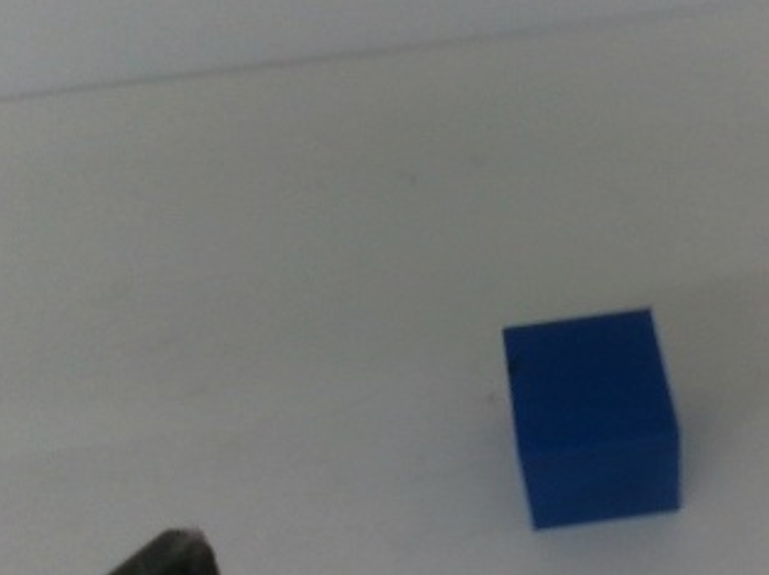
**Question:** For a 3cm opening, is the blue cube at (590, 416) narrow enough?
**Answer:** No

